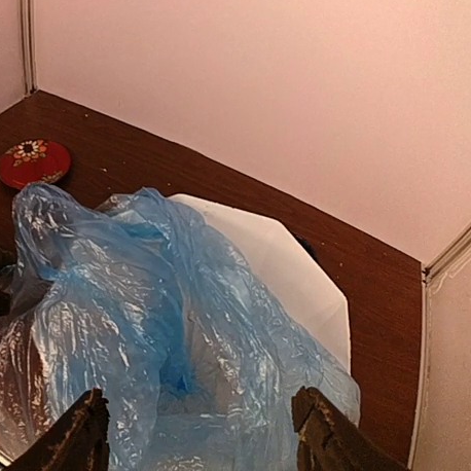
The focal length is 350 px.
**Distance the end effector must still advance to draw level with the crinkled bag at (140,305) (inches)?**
3.8 inches

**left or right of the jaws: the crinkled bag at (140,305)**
left

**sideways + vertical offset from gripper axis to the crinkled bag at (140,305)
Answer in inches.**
left 1.3 inches and down 1.4 inches

